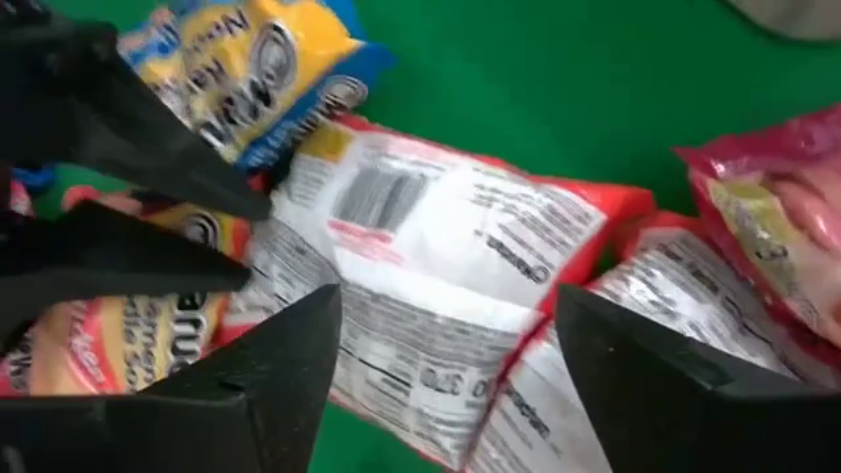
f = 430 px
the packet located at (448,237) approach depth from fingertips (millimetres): 24
